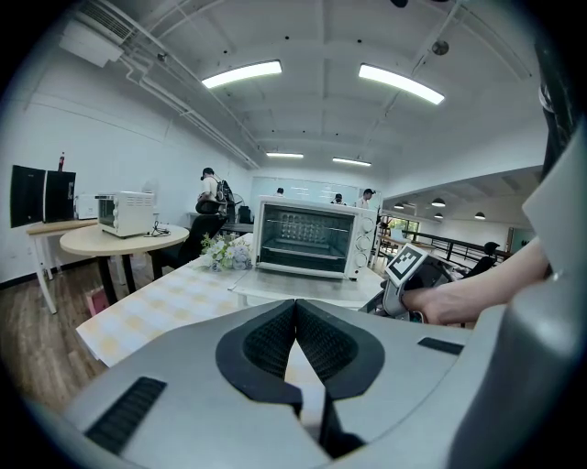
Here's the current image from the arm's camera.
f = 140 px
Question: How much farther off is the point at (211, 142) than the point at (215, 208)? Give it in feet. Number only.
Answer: 6.9

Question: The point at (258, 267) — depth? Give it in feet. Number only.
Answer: 1.7

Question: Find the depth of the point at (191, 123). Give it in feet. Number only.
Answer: 8.1

